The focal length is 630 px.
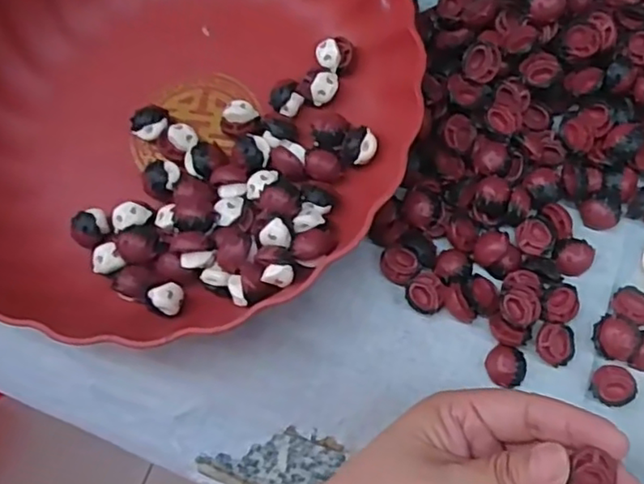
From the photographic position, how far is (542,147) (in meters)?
0.309

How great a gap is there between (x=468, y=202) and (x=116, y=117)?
21.6cm

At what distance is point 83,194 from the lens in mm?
371

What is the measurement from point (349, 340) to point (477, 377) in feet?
0.208

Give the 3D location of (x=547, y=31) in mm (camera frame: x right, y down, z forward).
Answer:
(115, -106, 307)

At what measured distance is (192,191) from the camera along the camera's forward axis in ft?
1.060

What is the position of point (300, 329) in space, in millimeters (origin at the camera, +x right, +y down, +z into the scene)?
(-9, 43, 309)

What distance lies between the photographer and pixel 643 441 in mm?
266

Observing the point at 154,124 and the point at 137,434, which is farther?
the point at 154,124

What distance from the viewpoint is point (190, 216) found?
31.0 centimetres

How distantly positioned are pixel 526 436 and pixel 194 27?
28.7 centimetres

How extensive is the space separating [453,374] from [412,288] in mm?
45

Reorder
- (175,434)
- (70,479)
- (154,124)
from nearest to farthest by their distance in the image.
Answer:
(175,434) → (154,124) → (70,479)

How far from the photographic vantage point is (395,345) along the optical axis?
29.9 cm

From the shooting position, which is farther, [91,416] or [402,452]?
[91,416]

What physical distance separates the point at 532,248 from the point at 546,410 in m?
0.089

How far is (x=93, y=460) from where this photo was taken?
117.6 centimetres

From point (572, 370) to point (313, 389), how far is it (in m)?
0.122

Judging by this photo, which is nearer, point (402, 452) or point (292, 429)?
point (402, 452)

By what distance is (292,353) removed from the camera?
0.305 meters

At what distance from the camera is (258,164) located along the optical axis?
0.331 metres

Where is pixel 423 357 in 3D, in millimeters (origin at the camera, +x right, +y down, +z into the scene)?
(50, 55, 296)

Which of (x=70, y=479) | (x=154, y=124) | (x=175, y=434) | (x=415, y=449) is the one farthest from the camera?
(x=70, y=479)
